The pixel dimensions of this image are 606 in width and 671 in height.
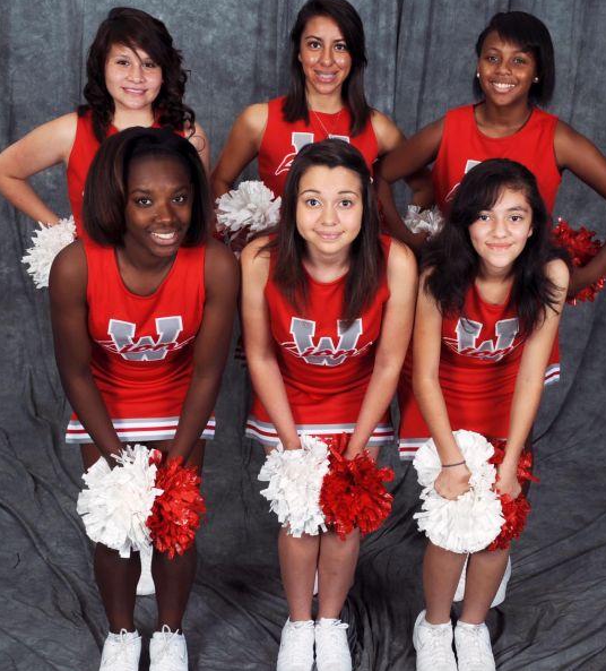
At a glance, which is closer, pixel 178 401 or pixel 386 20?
pixel 178 401

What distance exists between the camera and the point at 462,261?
2.72 meters

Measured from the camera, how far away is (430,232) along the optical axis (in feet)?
10.5

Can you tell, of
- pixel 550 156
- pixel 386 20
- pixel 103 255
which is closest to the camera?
pixel 103 255

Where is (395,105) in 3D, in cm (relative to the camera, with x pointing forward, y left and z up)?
(456, -40, 98)

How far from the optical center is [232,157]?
11.1 ft

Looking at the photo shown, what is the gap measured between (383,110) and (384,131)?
123cm

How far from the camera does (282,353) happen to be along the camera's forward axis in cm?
292

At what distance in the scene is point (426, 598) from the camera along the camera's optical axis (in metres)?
2.95

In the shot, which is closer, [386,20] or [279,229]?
[279,229]

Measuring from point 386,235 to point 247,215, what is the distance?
1.49 feet

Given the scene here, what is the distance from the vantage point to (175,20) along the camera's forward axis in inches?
177

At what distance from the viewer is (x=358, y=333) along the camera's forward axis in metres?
2.76

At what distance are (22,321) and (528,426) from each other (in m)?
2.64

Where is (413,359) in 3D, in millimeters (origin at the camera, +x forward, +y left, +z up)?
(2843, -296, -64)

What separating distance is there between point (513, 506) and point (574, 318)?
2.18 m

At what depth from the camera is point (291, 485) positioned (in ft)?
8.93

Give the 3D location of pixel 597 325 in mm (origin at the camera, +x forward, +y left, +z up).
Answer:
(4741, -1316, 45)

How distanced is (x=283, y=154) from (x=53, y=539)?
1532 millimetres

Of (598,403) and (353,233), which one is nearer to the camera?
(353,233)

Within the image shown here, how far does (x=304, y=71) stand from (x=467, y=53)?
1.52 m

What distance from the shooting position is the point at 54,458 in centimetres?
416

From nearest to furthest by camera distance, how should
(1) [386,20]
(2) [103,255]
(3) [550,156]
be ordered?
(2) [103,255] < (3) [550,156] < (1) [386,20]
